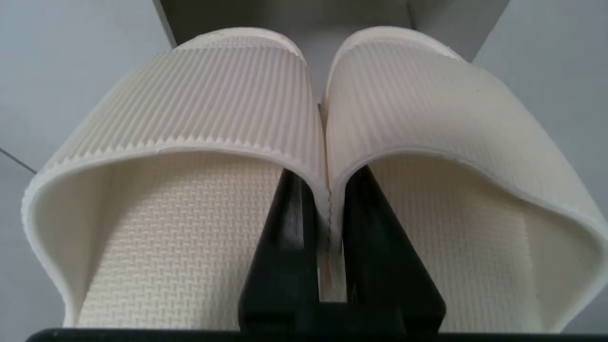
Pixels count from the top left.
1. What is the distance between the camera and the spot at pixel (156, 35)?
9.2 inches
